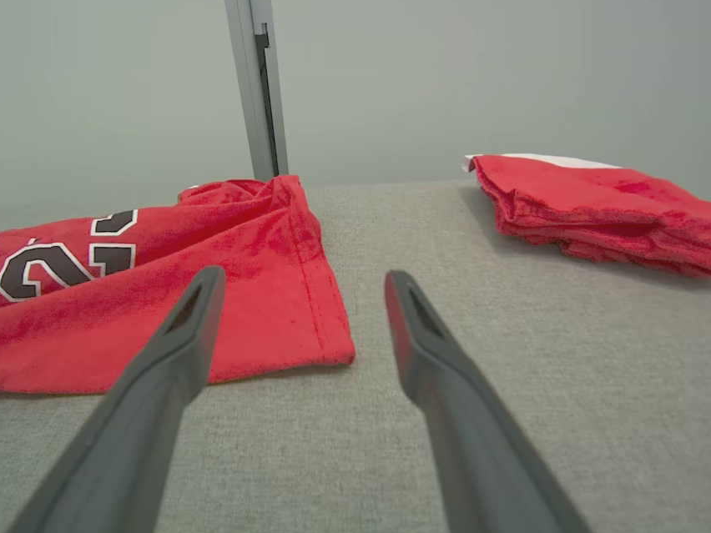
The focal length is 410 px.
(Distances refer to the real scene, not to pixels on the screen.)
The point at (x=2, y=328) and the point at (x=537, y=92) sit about 71.4 centimetres from each other.
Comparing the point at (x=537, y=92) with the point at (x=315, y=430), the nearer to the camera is the point at (x=315, y=430).
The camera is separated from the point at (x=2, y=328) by 21.0 centimetres.
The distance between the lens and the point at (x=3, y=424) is 18.7 centimetres.
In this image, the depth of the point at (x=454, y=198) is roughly 39.3 centimetres.
